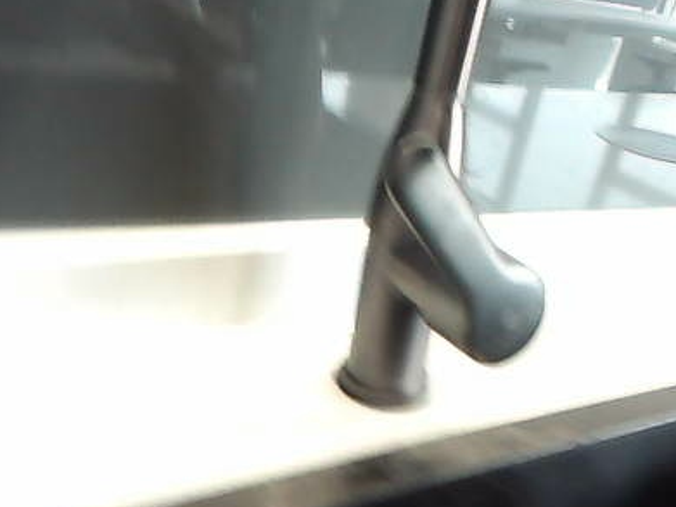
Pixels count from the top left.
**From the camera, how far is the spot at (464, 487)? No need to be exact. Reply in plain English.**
The spot at (464, 487) sits 33 centimeters from the camera.

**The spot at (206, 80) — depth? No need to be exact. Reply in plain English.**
Along the camera's viewing axis, the spot at (206, 80) is 37 centimeters out.

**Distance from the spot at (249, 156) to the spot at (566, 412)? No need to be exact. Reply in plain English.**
Going straight from the spot at (566, 412) to the spot at (249, 156) covers 20 centimeters.

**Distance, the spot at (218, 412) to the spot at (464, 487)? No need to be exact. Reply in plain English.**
The spot at (218, 412) and the spot at (464, 487) sit about 11 centimeters from each other.

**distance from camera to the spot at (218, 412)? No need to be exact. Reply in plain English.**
The camera depth at the spot at (218, 412) is 35 centimeters.

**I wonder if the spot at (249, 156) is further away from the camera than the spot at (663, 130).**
no

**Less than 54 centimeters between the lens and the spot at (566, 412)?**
yes

